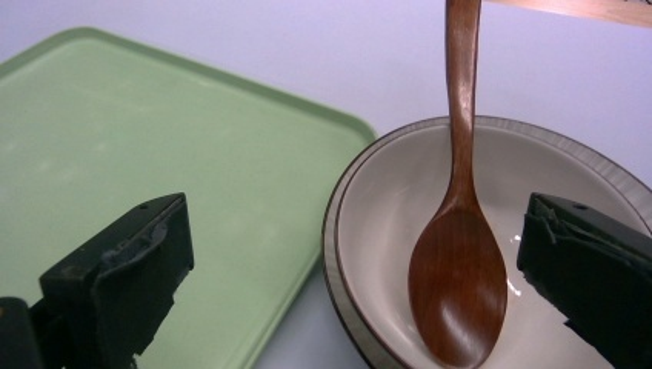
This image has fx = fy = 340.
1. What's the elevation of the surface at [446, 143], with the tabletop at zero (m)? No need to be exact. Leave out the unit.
0.07
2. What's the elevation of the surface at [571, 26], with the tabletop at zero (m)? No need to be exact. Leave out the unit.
0.00
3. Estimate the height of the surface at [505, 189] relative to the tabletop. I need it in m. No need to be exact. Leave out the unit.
0.05
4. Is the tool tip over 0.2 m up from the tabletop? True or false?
False.
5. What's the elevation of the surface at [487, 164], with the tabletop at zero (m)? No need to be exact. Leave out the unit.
0.06
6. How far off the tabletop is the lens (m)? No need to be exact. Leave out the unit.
0.19
